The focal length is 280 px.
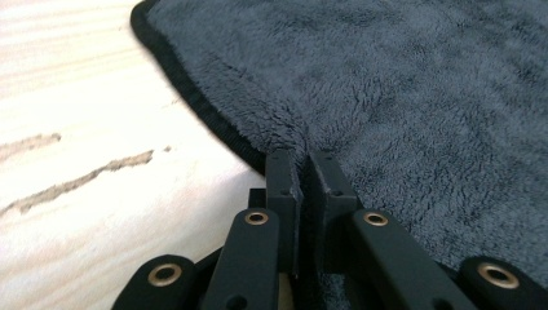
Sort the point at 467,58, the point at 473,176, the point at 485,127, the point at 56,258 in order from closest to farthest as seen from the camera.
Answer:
the point at 56,258, the point at 473,176, the point at 485,127, the point at 467,58

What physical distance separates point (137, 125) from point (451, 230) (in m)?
0.129

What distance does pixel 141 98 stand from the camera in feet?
0.422

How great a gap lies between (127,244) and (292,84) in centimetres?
9.5

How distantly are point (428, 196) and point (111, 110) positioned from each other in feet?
0.443

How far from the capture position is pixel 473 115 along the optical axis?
0.470 feet

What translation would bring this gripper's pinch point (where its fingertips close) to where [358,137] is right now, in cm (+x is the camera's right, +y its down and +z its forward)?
(2.6, -1.5, 0.5)

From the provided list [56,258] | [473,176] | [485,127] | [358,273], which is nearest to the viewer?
[358,273]

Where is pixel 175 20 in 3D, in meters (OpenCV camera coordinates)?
(-0.054, -0.074, 0.152)

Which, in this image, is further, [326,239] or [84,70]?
[84,70]

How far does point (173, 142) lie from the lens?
12.0 centimetres

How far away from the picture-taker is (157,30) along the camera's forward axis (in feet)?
0.469

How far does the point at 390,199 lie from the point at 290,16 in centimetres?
12.5

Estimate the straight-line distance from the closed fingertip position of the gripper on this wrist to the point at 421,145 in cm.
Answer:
5.7

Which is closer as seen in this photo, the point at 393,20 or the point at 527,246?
the point at 527,246

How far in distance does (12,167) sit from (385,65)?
7.08 inches

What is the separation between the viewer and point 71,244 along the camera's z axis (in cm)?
9.5

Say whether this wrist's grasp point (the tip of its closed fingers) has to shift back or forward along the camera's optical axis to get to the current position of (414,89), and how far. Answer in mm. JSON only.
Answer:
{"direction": "forward", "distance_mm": 36}

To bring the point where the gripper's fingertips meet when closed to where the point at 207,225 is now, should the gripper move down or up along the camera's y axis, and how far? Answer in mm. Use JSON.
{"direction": "down", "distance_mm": 19}

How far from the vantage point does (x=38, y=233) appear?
95mm

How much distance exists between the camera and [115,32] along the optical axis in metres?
0.147

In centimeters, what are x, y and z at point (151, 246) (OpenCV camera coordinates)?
(-4.3, 3.2, 9.9)

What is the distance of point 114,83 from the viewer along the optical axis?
0.429ft

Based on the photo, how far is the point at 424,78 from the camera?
158 millimetres

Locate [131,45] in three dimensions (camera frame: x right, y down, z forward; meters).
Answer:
(-0.073, -0.056, 0.143)

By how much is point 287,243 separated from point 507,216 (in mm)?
85

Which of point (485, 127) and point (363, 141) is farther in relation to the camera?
point (485, 127)
